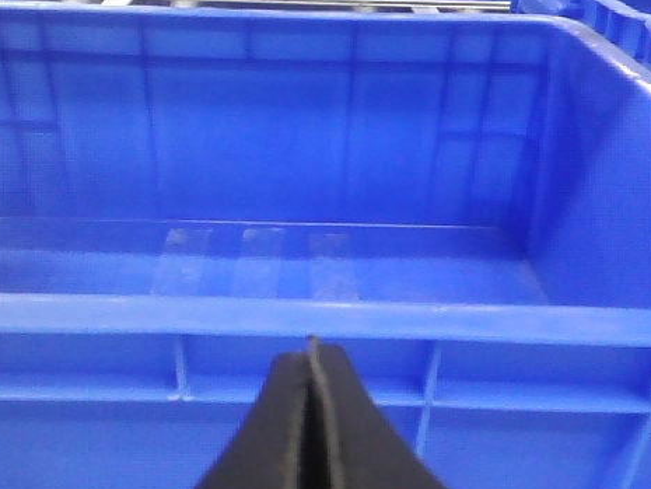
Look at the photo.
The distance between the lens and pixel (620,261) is 35.0 centimetres.
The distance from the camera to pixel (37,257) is 45.6 centimetres.
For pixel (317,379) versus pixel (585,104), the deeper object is pixel (585,104).
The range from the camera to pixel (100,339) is 18.4 centimetres.
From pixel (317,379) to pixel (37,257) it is 40.3 centimetres.
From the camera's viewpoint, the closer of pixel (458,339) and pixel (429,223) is pixel (458,339).
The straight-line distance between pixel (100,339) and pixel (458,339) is 9.4 centimetres.
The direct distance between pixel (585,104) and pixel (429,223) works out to 14.6 centimetres.
